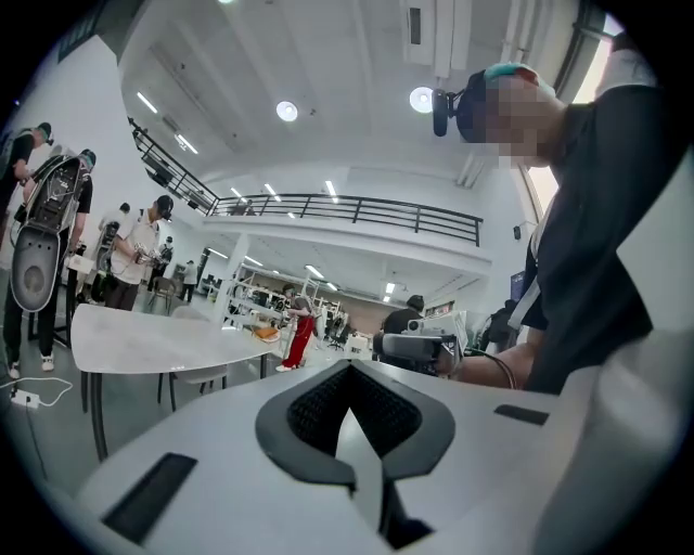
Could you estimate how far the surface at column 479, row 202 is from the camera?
2.94 m.
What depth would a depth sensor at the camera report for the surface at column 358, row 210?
3.43 m.
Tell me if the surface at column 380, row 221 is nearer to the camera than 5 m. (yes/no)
Yes.
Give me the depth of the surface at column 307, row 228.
3.29 m.
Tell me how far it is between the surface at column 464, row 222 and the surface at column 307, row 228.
3.33 m.
